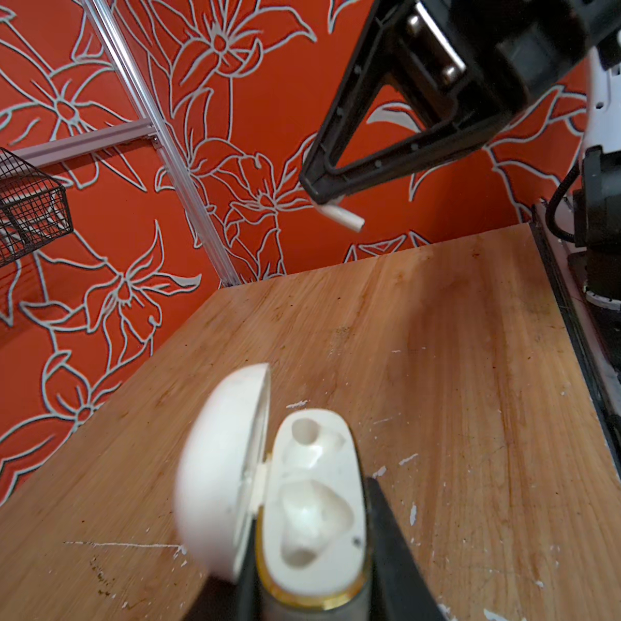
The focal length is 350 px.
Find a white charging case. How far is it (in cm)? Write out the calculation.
Pixel: (300, 488)
Edge pixels: (175, 490), (363, 491)
Span in pixels = √((363 - 175)² + (491 - 490)²) = 188 px
Physical span ≈ 3.7 cm
Distance = focal length × physical span / span in pixels = 350 × 3.7 / 188 = 6.9 cm
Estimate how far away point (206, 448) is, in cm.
6.9
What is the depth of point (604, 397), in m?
0.29
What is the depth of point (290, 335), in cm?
57.0
